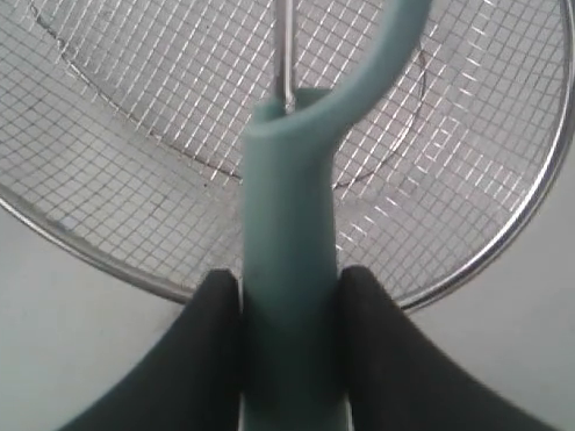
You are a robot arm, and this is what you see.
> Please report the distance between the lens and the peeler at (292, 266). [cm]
10.3 cm
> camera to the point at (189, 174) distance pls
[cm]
28.2 cm
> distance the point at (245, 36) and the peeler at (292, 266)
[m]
0.189 m
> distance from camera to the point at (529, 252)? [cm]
26.6 cm
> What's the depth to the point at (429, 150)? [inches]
10.4 in
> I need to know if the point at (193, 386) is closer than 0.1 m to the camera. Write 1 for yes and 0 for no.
1
